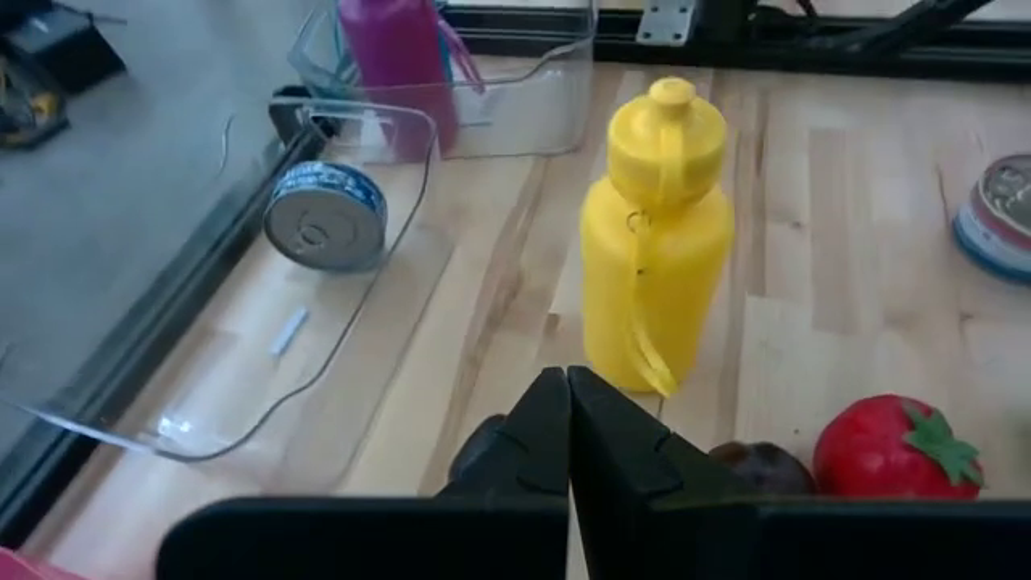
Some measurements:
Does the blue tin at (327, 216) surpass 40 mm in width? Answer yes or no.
yes
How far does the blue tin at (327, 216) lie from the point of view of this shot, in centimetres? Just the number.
37.3
